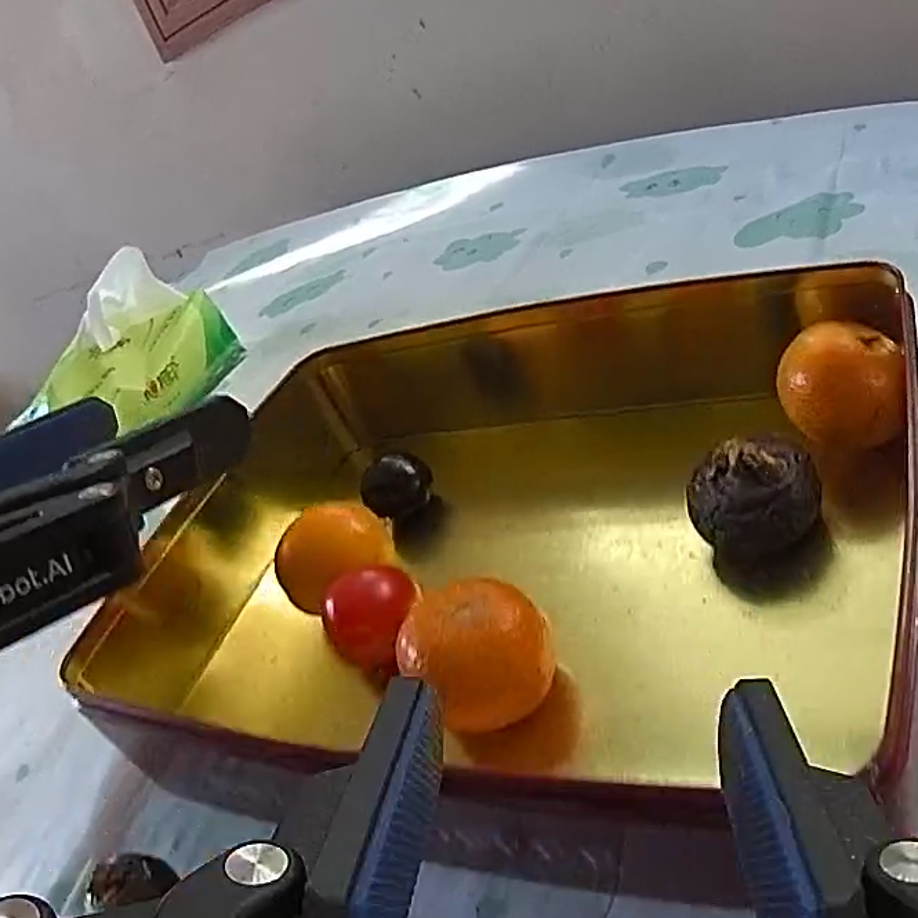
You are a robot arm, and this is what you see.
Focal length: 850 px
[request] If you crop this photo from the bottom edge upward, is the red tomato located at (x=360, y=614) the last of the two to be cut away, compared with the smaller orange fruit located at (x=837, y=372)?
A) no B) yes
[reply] A) no
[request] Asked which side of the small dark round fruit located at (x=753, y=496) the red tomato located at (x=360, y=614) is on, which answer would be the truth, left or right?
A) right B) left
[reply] B) left
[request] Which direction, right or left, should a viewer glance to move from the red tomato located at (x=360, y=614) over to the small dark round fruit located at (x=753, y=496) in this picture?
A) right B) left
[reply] A) right
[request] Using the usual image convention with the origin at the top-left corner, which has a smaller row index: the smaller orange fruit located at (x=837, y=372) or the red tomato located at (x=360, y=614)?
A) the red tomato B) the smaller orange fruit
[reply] B) the smaller orange fruit
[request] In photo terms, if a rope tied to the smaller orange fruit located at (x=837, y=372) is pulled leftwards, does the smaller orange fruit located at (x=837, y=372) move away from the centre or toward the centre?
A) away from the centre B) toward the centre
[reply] B) toward the centre
